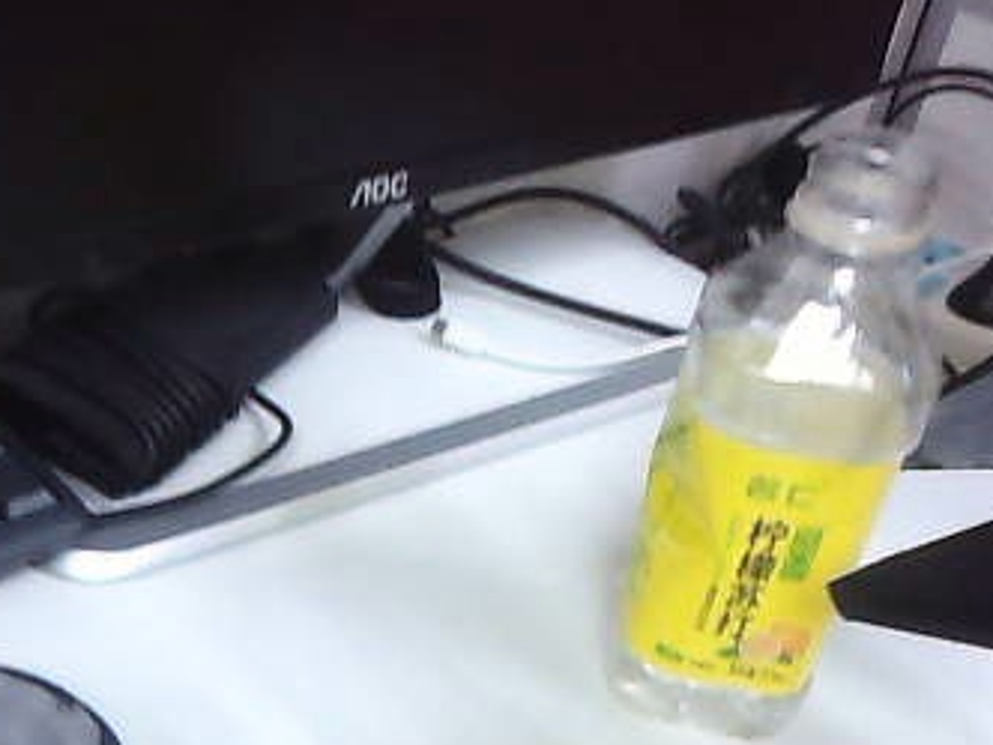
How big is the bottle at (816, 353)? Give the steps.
Actual size ~ 16.1 cm
Opposite edges: (703, 722), (884, 132)
Apparent size = sqrt((884 - 703)**2 + (722 - 132)**2) = 617 px
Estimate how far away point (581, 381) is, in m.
0.543
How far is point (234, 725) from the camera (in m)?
0.388
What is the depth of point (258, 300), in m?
0.514
